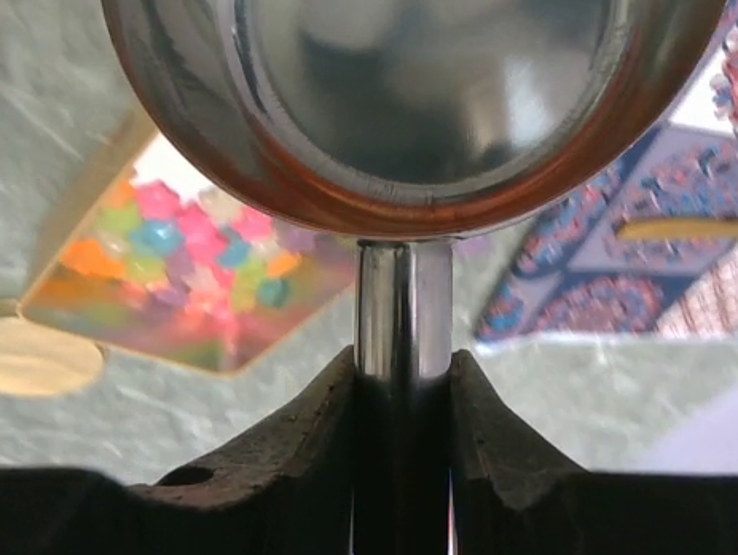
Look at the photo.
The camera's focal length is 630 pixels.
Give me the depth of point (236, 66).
Looks like 4.2in.

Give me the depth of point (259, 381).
Looks like 18.2in.

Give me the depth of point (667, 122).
Looks like 12.3in.

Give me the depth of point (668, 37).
Looks like 4.0in.

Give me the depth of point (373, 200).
Looks like 4.3in.

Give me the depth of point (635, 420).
Looks like 24.8in.

